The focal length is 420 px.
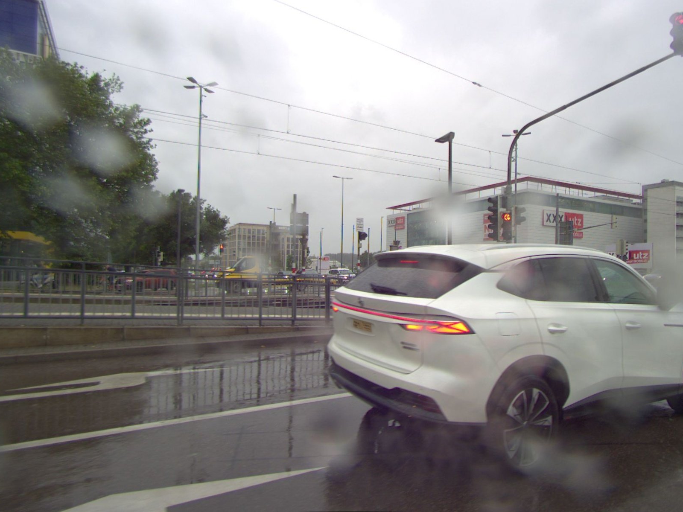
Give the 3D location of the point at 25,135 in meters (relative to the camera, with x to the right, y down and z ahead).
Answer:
(-23.58, -8.64, 32.37)

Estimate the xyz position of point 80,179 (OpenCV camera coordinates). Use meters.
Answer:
(-18.97, -5.36, 31.34)

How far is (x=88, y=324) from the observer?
22.0ft

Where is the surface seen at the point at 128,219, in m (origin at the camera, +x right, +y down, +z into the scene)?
(-16.44, -2.71, 33.19)

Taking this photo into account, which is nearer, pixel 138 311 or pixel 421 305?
pixel 421 305

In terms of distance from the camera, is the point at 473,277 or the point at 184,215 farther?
the point at 184,215

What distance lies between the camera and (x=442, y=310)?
107 inches

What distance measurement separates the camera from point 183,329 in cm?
724

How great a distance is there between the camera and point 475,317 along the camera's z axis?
2747mm

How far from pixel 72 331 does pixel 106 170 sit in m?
29.6

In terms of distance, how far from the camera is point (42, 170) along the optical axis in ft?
113

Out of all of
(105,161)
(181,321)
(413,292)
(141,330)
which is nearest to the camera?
(413,292)

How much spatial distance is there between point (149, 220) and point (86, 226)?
1624 centimetres

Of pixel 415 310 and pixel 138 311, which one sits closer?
pixel 415 310

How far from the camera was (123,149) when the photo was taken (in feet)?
108

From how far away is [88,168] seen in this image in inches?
1254

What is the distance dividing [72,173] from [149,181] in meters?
5.20

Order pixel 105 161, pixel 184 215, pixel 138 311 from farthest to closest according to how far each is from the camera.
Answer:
1. pixel 184 215
2. pixel 105 161
3. pixel 138 311

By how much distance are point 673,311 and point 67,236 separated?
3727 centimetres

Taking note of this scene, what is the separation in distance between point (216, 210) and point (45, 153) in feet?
77.2

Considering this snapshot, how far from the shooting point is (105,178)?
33.7 metres

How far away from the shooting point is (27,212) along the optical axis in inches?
1186

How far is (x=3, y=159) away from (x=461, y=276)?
38.4 m
